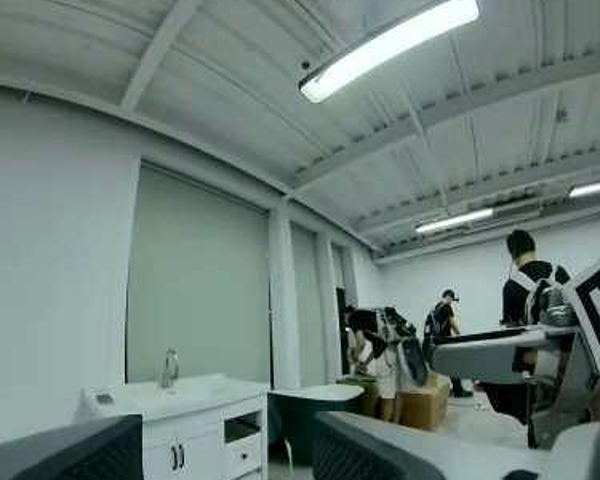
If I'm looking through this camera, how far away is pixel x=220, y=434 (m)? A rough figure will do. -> It's about 0.92 meters away.
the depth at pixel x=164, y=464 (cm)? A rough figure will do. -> 64 centimeters, roughly.
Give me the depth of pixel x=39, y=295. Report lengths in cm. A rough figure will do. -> The depth is 77 centimeters.
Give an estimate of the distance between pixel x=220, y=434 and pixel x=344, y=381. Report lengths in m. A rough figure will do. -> Somewhere around 1.96 meters.
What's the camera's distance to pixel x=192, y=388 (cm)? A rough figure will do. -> About 119 centimeters.
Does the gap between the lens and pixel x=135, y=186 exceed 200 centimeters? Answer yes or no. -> no
